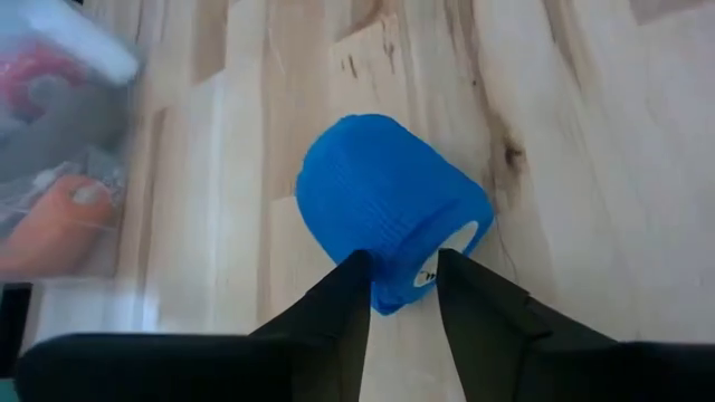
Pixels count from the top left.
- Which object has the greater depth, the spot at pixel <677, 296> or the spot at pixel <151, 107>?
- The spot at pixel <151, 107> is deeper.
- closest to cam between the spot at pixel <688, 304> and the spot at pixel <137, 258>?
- The spot at pixel <688, 304> is nearer the lens.
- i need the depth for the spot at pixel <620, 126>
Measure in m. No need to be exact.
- Somewhere near 0.13 metres.
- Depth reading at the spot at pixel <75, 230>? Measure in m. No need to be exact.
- Its depth is about 0.26 metres.
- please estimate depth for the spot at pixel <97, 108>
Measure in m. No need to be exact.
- It's roughly 0.30 metres from the lens.
